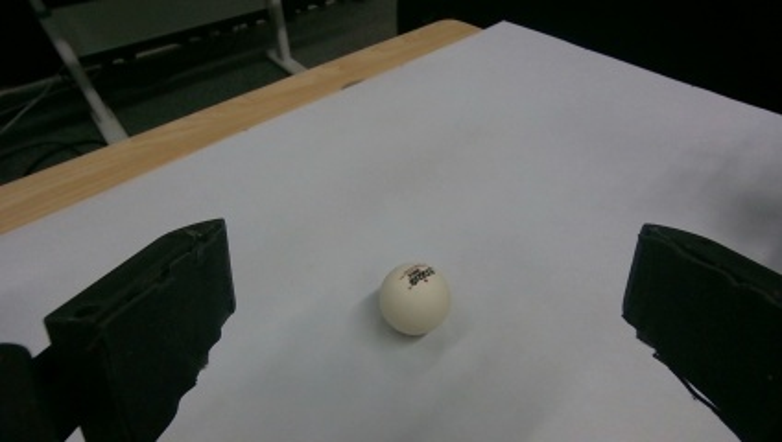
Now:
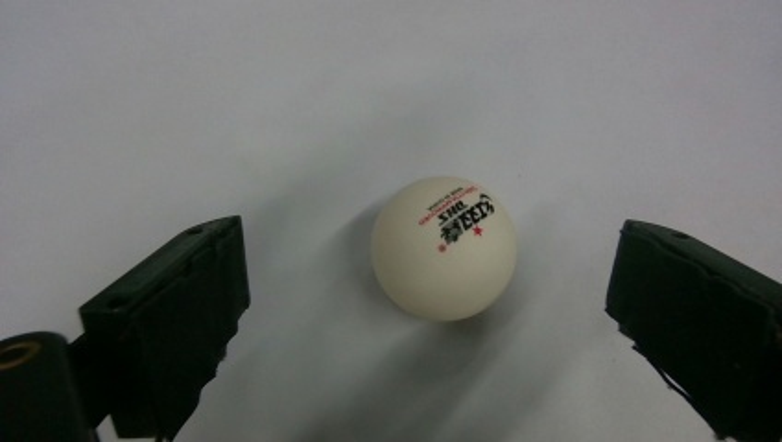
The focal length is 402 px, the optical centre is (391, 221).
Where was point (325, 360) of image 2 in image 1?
[355, 364]
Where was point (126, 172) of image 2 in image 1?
[249, 273]
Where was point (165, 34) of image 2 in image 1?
[269, 206]
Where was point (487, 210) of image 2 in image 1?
[430, 273]
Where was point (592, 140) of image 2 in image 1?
[502, 251]
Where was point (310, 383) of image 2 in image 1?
[347, 376]
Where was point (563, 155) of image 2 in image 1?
[485, 259]
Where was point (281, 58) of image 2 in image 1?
[330, 216]
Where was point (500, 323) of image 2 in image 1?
[451, 344]
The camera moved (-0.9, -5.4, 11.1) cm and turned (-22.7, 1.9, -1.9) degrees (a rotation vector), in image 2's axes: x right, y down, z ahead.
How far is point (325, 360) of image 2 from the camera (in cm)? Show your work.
In image 1: (355, 364)
Lens distortion: small
With the camera's turn undone = (355, 364) rotated by (22.7, -1.9, 1.9) degrees = (342, 198)
Parallax in y = 198 - 360 = -162 px
Pixels from centre = 198 - 221 = -23 px
Depth = (focal length · move down - pixels from centre · move ahead) / parallax = (402 · (-5.4) - (-23) · 11.1) / (-162) = (-2170.8 - (-255.3)) / (-162) = -1915.5 / (-162) = 11.8 cm
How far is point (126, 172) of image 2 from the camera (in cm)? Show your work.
In image 1: (249, 273)
Lens distortion: small
With the camera's turn undone = (249, 273) rotated by (22.7, -1.9, 1.9) degrees = (230, 105)
Parallax in x = 230 - 126 = 104 px
Pixels from centre = 230 - 391 = -161 px
Depth = (focal length · move right - pixels from centre · move ahead) / parallax = (402 · (-0.9) - (-161) · 11.1) / 104 = (-361.8 - (-1787.1)) / 104 = 1425.3 / 104 = 13.7 cm
